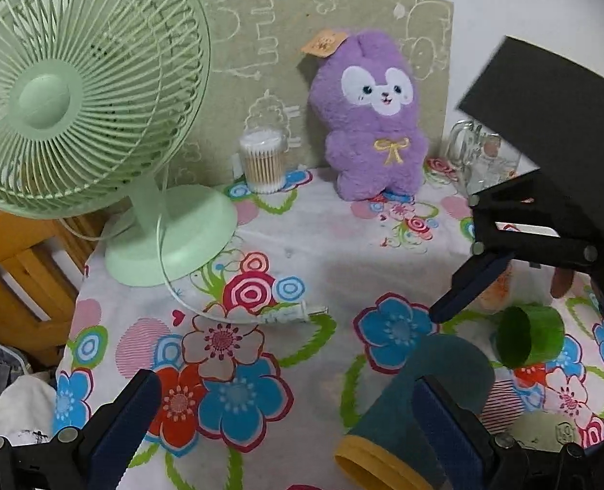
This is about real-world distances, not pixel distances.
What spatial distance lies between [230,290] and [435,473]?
224 millimetres

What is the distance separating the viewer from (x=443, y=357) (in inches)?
6.24

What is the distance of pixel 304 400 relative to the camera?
0.189 meters

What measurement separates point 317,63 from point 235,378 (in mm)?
367

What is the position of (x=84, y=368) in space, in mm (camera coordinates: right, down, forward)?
(-203, 108, 204)

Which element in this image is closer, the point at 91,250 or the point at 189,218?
the point at 189,218

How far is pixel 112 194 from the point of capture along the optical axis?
196mm

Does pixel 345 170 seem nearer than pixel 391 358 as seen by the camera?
No

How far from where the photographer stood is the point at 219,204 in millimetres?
343

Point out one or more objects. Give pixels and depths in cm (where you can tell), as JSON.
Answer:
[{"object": "mint-green table fan", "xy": [78, 110], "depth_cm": 12.6}, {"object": "purple plush toy", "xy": [374, 119], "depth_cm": 30.8}, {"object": "glass mug", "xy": [473, 153]}, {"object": "wooden chair", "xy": [1, 279]}, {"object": "small green cup", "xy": [529, 337], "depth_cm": 16.8}]

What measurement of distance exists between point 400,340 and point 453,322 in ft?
0.180

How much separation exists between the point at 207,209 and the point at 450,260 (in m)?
0.276

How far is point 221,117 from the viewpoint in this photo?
35.5cm

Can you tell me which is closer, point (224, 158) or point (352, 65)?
point (352, 65)

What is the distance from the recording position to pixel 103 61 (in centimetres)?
11.9

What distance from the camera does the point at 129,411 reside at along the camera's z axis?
7.1cm

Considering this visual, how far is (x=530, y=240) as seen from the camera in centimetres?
10.8

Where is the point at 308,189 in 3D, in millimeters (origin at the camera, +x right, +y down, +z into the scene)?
(9, -74, 390)
